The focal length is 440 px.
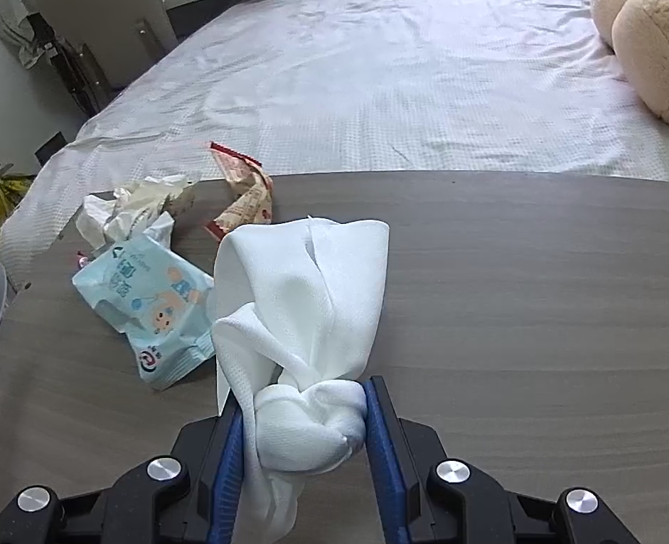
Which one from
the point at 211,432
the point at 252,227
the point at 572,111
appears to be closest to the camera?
the point at 211,432

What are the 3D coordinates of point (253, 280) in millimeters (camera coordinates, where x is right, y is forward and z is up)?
(-23, 124, -2)

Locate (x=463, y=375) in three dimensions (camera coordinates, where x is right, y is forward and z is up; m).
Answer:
(0.057, 0.185, -0.045)

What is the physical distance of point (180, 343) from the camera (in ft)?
0.656

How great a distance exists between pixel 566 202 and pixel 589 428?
0.477 ft

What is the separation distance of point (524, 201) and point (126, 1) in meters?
1.265

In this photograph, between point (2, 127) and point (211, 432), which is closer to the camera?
point (211, 432)

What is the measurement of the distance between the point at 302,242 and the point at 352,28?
86.5cm

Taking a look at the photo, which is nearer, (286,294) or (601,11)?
(286,294)

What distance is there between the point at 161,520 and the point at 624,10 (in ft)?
2.130

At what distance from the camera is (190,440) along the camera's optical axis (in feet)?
0.282

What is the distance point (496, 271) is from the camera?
0.219 metres

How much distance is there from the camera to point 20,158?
1316 millimetres

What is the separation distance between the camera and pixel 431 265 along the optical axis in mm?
230

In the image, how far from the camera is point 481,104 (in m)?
0.519

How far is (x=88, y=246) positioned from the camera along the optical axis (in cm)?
31.0

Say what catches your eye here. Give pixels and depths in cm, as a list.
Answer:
- crumpled white tissue (308, 300): 12.0 cm

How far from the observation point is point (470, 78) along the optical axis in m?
0.577
